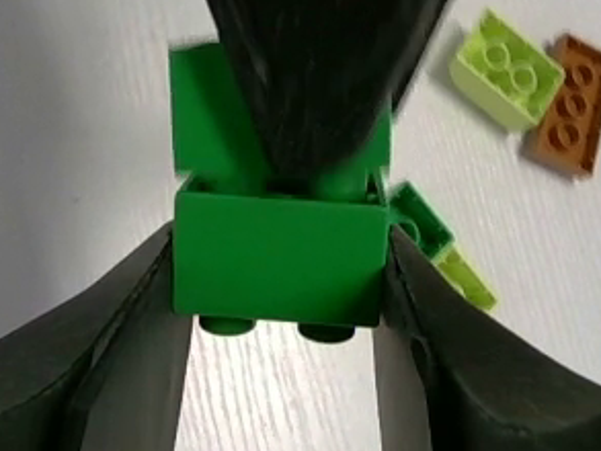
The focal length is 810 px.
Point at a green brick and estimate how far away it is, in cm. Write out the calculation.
Pixel: (505, 74)
Opposite edges: (464, 43), (546, 108)
Span in pixels = √((546 - 464)² + (108 - 43)²) = 105 px
Actual span ≈ 4.7 cm
Distance = focal length × actual span / span in pixels = 810 × 4.7 / 105 = 36.3 cm
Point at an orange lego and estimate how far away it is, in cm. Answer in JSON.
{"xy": [565, 142], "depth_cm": 37.0}
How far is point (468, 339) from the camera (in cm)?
9.2
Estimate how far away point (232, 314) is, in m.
0.12
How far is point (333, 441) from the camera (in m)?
0.32
